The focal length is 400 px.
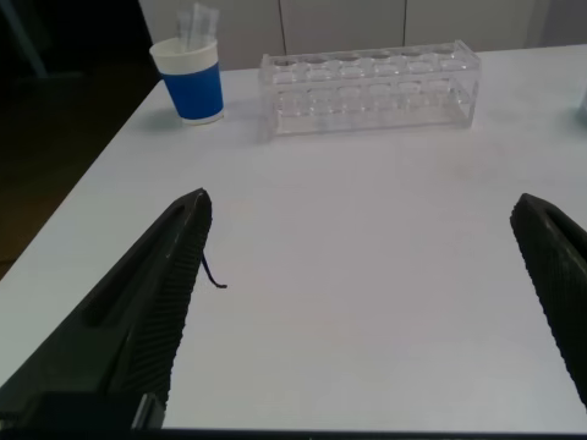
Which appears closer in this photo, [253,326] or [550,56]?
[253,326]

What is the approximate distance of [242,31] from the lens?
1.231 m

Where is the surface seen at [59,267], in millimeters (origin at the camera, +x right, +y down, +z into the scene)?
(-193, 39, 342)

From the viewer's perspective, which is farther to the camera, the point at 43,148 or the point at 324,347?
the point at 43,148

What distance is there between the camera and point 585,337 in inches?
3.08

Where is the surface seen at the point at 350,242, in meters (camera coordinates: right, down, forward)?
(0.047, 0.018, 0.321)

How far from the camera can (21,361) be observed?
0.907ft

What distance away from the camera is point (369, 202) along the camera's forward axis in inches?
14.05

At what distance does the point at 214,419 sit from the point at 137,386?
180mm

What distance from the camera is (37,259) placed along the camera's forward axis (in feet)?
1.154

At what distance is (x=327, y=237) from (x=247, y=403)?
0.472 ft

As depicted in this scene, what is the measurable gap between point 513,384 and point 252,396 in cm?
15.2

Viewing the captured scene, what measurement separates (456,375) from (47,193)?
2105 mm

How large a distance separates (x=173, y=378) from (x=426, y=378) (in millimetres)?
155

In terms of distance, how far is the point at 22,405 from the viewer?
0.061m

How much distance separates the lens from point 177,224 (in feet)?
0.325

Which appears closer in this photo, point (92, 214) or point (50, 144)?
point (92, 214)

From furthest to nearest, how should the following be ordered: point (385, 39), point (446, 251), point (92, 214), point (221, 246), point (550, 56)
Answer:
point (385, 39), point (550, 56), point (92, 214), point (221, 246), point (446, 251)

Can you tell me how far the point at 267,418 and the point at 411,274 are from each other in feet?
0.461

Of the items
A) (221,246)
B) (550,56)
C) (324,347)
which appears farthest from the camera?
(550,56)

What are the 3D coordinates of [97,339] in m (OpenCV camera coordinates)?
(-0.034, 0.021, 0.071)

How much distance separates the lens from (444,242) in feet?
1.011

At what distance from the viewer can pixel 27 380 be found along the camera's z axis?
0.065 metres
